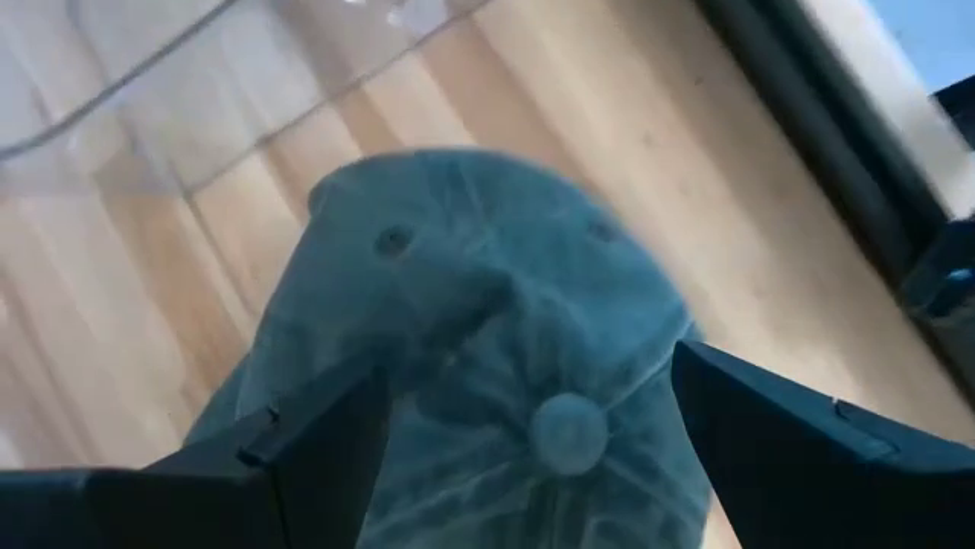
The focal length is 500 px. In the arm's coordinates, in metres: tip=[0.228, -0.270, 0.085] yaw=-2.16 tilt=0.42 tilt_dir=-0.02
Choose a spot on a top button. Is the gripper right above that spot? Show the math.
Top button: at (567, 430)
Going straight down, the gripper lands at: (548, 355)
Error right in the image ~ 0.005 m
Error up in the image ~ -0.016 m
Image right, in the arm's axes = (cos(yaw), sin(yaw)) = (cos(-2.16), sin(-2.16)) = (-0.556, -0.831)
Image up, in the arm's axes = (-sin(yaw), cos(yaw)) = (0.831, -0.556)
Move = error right * image right + error up * image up = 0.005 * (-0.556, -0.831) + (-0.016) * (0.831, -0.556) = (-0.016, 0.005) m
Goal = tip + move = (0.228, -0.270) + (-0.016, 0.005) = (0.212, -0.265) m
Distance to move = sqrt((-0.016)**2 + 0.005**2) = 0.017 m
Lined up (within 0.02 m)? 0.017 < 0.02, so yes
